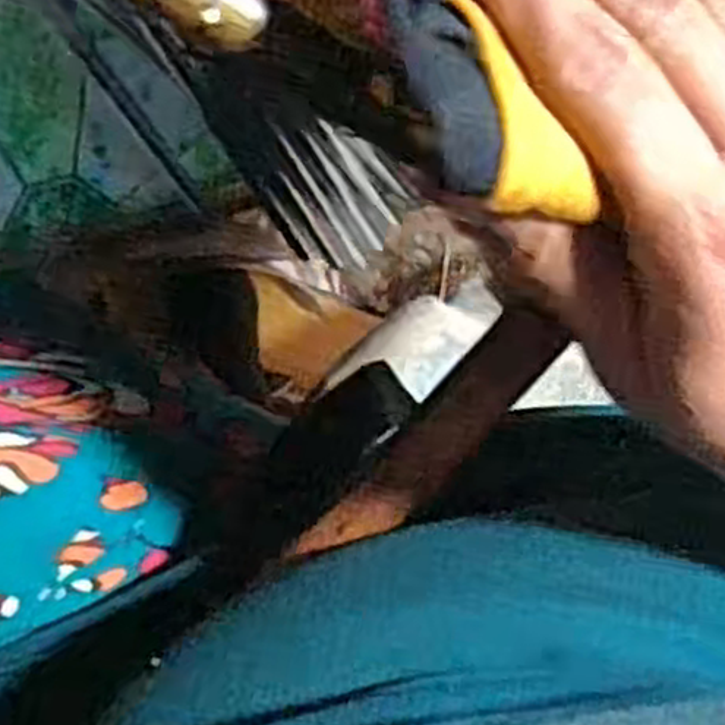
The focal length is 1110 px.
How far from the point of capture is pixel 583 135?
0.631 ft

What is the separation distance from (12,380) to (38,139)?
101 millimetres

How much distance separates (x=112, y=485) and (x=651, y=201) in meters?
0.27

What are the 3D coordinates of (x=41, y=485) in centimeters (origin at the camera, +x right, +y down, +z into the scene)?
(-10.9, 4.1, 40.4)

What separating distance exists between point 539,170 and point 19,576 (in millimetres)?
271

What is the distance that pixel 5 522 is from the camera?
1.303 ft

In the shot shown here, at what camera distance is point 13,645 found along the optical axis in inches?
15.55

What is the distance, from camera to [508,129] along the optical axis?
0.612 ft

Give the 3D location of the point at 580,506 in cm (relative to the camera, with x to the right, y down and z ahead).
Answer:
(6.9, 4.5, 34.6)

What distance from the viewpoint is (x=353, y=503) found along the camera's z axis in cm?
32.5

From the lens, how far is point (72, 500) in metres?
0.41

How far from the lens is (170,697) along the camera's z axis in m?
0.29

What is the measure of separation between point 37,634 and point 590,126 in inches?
11.24

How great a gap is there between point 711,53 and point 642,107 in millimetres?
20

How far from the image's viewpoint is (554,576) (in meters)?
0.29

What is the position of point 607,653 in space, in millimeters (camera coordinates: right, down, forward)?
(58, 68, 262)

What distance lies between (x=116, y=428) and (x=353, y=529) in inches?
5.27

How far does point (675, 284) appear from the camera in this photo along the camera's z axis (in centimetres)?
19.0
